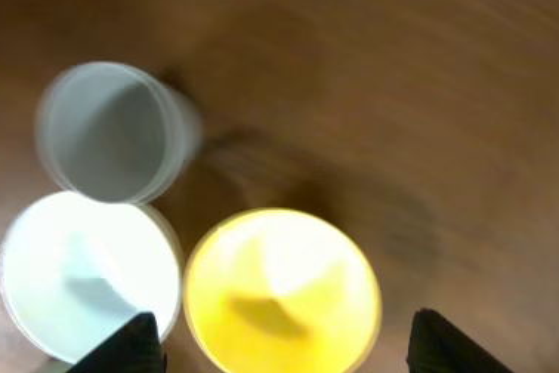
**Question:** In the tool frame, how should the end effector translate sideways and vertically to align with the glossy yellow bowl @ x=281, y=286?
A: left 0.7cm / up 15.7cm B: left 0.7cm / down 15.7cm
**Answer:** B

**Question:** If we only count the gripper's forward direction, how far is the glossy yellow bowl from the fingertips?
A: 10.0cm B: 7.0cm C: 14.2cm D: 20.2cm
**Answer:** D

